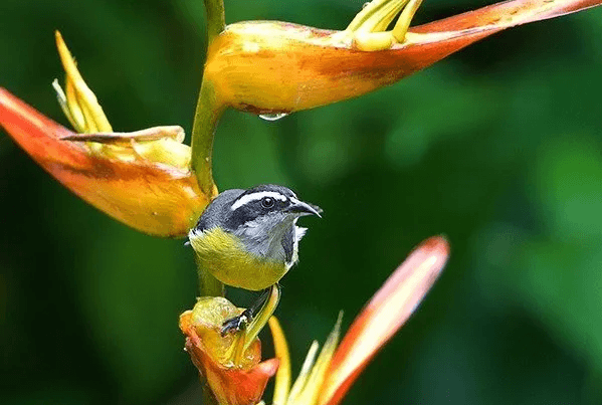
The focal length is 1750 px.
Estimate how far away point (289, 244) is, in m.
0.69
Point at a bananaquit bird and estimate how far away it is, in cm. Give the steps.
Location: (250, 240)
Edges: (222, 333), (278, 186)
Size in the image = sqrt((278 - 222)^2 + (333 - 186)^2) = 157 px
Physical size: about 6.1 cm
Distance from the camera = focal length * physical size / size in the image = 1750 * 6.1 / 157 = 68.0 cm
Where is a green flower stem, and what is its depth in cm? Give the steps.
Location: (205, 163)
Edges: (203, 78), (207, 295)
Size in the image = sqrt((207 - 203)^2 + (295 - 78)^2) = 217 px
Physical size: about 8.8 cm
Distance from the camera = focal length * physical size / size in the image = 1750 * 8.8 / 217 = 71.0 cm
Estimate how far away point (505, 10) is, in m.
0.72
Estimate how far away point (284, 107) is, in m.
0.69
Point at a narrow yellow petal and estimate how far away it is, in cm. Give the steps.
Location: (81, 89)
Edges: (55, 32), (107, 132)
Size in the image = sqrt((107 - 55)^2 + (132 - 32)^2) = 113 px
Physical size: about 4.8 cm
Distance from the camera = focal length * physical size / size in the image = 1750 * 4.8 / 113 = 74.3 cm
